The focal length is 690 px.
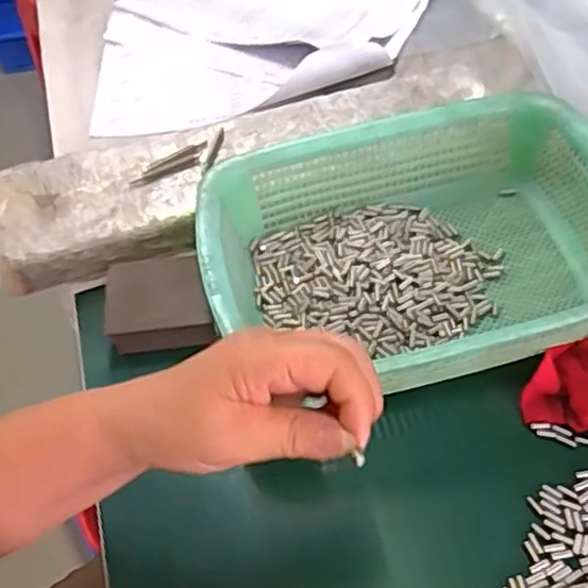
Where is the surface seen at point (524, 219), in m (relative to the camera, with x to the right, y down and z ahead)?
(0.188, -0.060, 0.560)

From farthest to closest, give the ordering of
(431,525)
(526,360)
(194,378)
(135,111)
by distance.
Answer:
(135,111)
(526,360)
(431,525)
(194,378)

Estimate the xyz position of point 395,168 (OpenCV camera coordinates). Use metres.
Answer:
(0.082, -0.099, 0.567)

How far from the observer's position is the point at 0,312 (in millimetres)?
1708

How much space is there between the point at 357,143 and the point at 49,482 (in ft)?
1.100

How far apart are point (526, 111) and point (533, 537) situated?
1.058 feet

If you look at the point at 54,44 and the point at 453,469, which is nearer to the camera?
the point at 453,469

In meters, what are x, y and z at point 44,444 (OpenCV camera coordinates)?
(-0.126, 0.077, 0.355)

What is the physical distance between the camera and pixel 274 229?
1.883 feet

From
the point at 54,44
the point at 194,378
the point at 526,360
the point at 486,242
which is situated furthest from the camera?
the point at 54,44

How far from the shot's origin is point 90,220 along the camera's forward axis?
1.810 ft

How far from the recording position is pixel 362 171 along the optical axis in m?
0.564

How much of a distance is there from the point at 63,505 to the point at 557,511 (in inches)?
11.49

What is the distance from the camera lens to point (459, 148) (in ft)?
1.847

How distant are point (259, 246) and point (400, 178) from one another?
0.127 metres

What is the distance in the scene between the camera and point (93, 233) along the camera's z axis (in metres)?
0.547

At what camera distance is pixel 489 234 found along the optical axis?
21.91 inches

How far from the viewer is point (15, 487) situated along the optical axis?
0.354 meters

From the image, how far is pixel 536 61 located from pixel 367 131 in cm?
27.9

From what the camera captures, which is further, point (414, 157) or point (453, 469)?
point (414, 157)

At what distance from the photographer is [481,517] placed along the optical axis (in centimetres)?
41.9

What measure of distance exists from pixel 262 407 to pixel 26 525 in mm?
155

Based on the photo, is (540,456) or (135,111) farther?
(135,111)
